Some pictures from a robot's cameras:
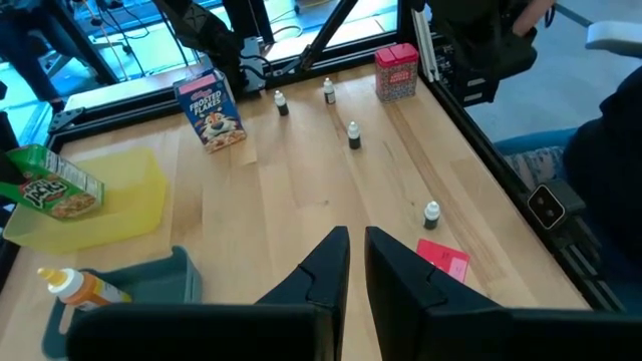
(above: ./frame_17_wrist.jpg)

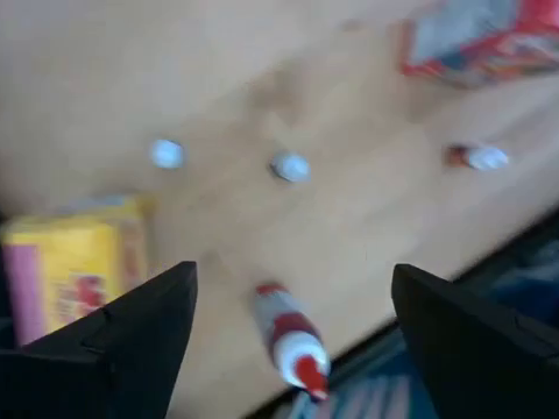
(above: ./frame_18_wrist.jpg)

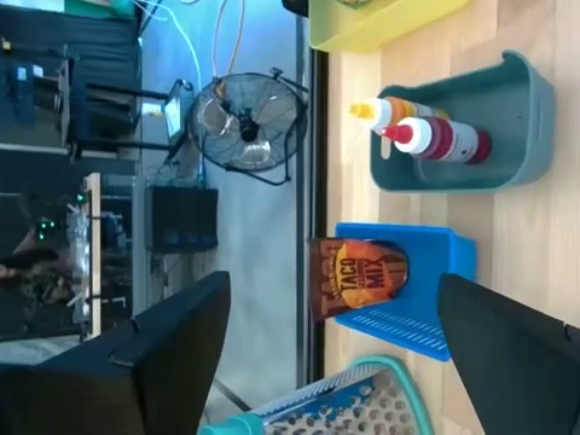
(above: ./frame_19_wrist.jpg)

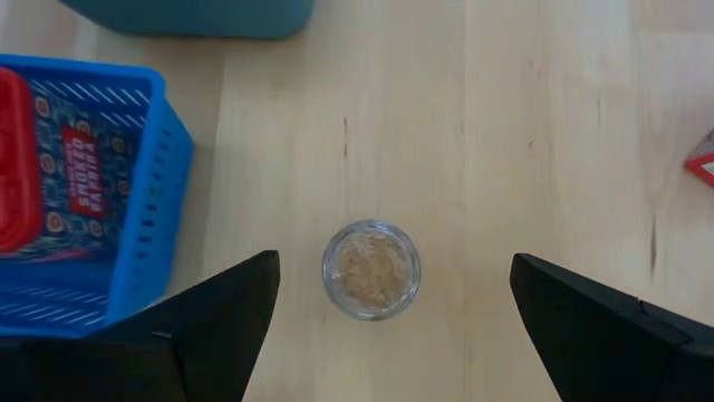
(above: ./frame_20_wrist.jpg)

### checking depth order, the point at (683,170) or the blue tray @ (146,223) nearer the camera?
The blue tray @ (146,223)

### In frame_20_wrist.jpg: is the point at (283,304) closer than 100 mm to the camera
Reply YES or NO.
NO

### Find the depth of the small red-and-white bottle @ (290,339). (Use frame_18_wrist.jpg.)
216 mm

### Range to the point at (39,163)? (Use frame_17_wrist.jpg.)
422 mm

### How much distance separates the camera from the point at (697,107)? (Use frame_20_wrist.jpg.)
197 mm

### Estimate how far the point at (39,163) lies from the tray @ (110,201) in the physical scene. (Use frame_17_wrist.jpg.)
124 mm

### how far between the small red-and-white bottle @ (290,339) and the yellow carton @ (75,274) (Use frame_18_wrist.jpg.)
120 mm

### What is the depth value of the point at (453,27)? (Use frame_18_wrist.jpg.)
248 mm

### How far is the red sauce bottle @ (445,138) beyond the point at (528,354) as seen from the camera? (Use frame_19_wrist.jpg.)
242 mm

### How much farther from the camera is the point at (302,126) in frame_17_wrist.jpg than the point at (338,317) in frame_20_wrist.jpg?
390 mm

